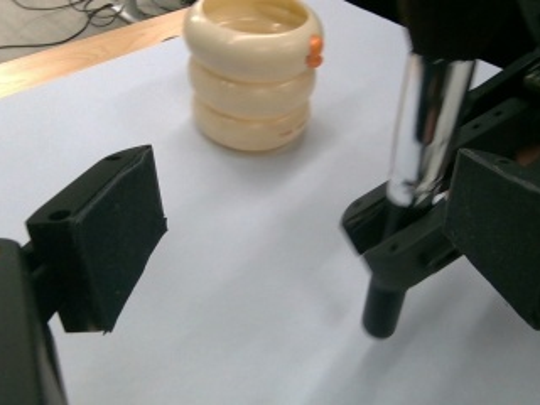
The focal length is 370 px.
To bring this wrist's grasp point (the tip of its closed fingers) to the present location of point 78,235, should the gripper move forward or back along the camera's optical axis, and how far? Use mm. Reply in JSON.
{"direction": "back", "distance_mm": 39}

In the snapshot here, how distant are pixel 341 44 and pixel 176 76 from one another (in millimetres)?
211

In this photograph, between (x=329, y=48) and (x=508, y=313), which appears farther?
(x=329, y=48)

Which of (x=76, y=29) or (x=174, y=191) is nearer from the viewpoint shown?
(x=174, y=191)

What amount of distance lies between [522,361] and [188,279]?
0.21 metres

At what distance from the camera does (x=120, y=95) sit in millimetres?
354

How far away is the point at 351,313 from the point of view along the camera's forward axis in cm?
22.6

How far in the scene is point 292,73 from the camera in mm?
259

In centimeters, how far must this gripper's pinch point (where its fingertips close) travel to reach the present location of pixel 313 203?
17.6

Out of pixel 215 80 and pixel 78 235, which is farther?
pixel 215 80

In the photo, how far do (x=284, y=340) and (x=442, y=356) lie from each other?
0.10 metres

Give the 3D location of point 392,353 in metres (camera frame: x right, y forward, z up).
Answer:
(0.072, 0.211, -0.089)

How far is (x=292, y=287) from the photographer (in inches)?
9.21

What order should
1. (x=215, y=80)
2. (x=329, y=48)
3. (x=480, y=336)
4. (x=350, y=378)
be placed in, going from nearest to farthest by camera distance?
(x=350, y=378)
(x=480, y=336)
(x=215, y=80)
(x=329, y=48)

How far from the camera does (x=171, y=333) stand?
0.691ft

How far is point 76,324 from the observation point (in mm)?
76

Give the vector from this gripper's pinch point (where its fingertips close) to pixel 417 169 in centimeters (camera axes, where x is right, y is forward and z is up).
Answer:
(4.7, 2.8, 0.8)

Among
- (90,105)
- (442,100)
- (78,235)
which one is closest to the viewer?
(78,235)

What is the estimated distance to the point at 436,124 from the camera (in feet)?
0.41

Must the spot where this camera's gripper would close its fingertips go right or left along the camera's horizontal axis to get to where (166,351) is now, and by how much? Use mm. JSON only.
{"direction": "left", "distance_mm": 66}

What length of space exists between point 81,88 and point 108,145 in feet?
0.30

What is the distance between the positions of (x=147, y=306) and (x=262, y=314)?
68 millimetres

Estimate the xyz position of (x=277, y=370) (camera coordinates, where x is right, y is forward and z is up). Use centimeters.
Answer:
(0.4, 20.1, -9.2)

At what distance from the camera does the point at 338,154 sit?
32.1 centimetres

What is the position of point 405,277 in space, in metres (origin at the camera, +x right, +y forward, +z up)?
(0.052, 0.137, -0.029)

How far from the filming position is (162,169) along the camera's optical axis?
293 millimetres

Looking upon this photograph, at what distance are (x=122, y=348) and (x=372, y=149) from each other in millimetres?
250
